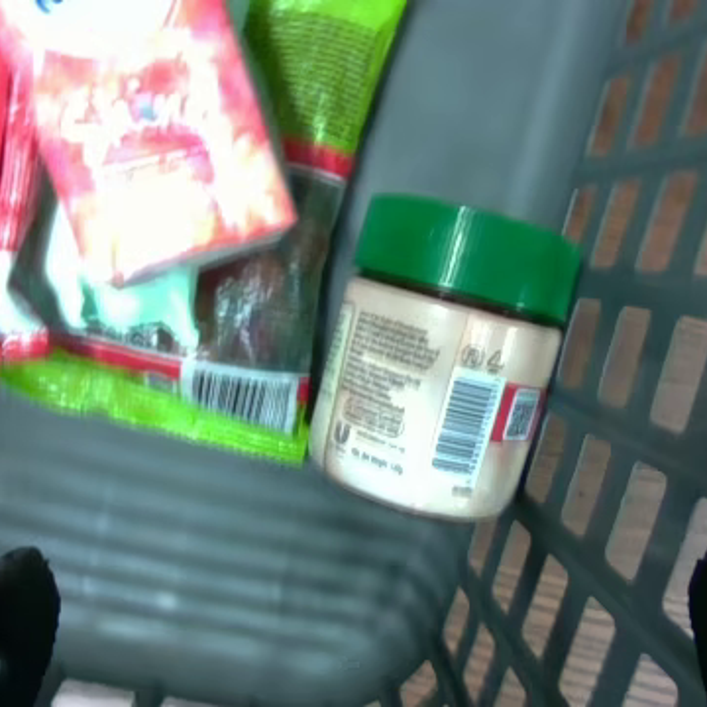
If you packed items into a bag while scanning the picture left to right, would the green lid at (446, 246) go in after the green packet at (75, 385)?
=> yes
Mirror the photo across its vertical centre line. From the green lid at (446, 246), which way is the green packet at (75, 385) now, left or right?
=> right
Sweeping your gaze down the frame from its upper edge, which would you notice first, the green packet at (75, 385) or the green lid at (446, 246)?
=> the green lid
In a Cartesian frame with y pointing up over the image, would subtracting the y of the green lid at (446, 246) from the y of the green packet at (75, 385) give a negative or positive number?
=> negative
